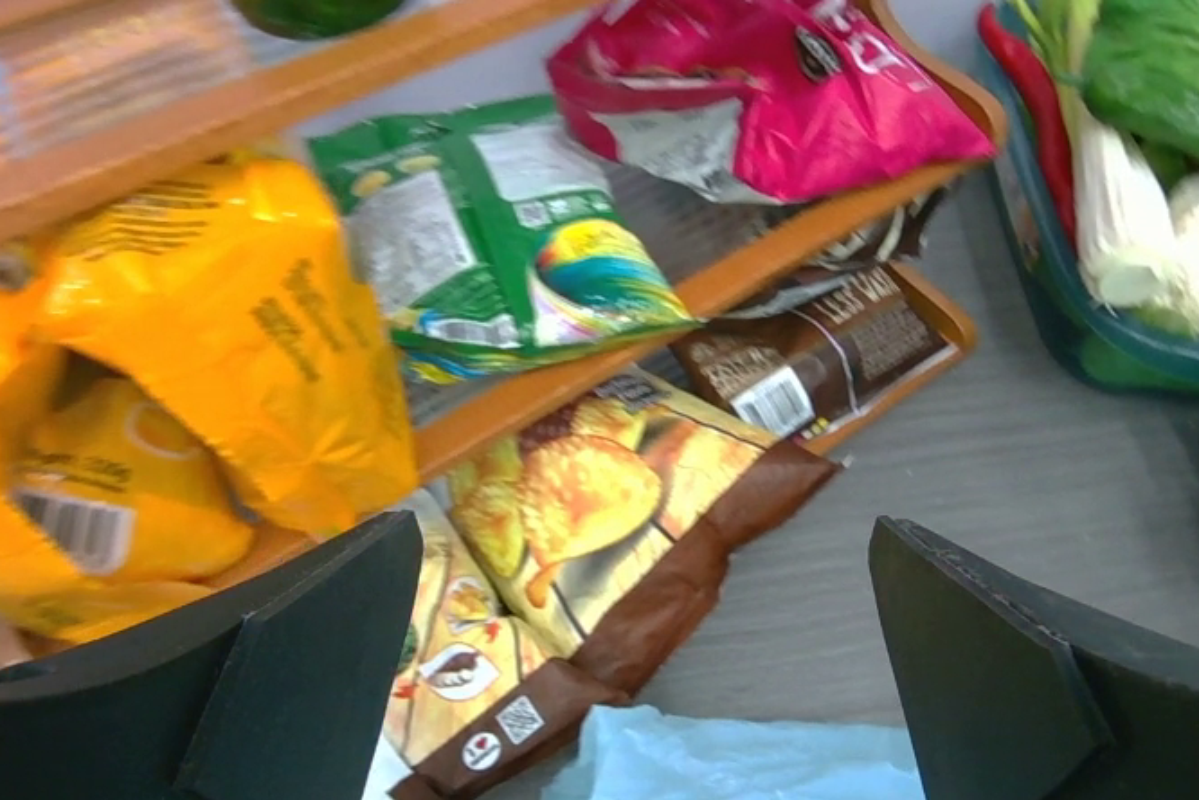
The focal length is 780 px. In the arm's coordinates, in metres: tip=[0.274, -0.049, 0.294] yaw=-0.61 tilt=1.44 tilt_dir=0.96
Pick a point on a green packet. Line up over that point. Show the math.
Green packet: at (512, 274)
Where the gripper would land: (647, 740)
Gap right in the picture ≈ -0.056 m
Gap up in the picture ≈ 0.164 m
Picture right, in the arm's axes = (cos(yaw), sin(yaw)) = (cos(-0.61), sin(-0.61)) = (0.820, -0.573)
Picture up, in the arm's axes = (-sin(yaw), cos(yaw)) = (0.573, 0.820)
Move = gap right × picture right + gap up × picture up = -0.056 × (0.820, -0.573) + 0.164 × (0.573, 0.820) = (0.048, 0.167) m
Target = tip + move = (0.274, -0.049) + (0.048, 0.167) = (0.322, 0.118) m
Distance to move = √(0.048² + 0.167²) = 0.174 m
Already lined up (within 0.02 m)? 0.174 ≥ 0.02, so no
